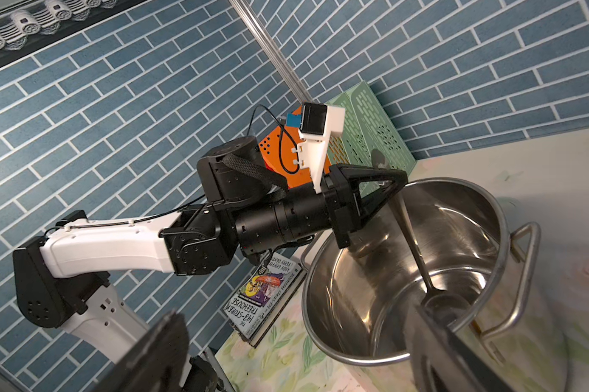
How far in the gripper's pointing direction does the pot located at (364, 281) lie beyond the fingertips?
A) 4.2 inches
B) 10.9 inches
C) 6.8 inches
B) 10.9 inches

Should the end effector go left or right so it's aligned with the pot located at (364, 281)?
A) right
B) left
A) right

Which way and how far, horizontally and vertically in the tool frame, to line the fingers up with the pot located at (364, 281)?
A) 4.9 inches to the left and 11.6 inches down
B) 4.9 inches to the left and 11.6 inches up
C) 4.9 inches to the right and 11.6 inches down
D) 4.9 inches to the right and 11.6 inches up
C) 4.9 inches to the right and 11.6 inches down

